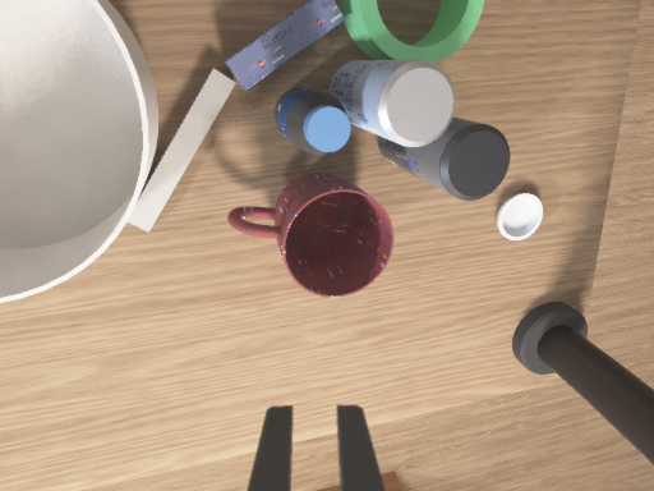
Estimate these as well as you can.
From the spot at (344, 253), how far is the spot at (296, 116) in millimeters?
152 mm

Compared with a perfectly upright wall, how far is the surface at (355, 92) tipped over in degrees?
0 degrees

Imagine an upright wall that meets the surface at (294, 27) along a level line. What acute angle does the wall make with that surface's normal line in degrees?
0 degrees

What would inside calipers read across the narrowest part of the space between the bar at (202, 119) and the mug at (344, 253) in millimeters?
50 mm

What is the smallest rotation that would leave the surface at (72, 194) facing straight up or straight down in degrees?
0 degrees

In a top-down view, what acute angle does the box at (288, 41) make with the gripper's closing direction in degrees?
34 degrees

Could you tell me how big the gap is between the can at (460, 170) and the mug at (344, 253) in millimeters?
37 mm

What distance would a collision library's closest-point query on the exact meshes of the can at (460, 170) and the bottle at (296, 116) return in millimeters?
51 mm

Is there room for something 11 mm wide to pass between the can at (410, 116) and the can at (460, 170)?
No

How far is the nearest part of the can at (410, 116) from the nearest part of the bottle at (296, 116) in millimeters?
5 mm

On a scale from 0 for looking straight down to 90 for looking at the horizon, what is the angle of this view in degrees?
25 degrees

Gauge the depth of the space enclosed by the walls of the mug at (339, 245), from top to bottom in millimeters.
84 mm

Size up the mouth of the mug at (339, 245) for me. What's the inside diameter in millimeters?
86 mm

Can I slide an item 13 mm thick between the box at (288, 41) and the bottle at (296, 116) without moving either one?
Yes

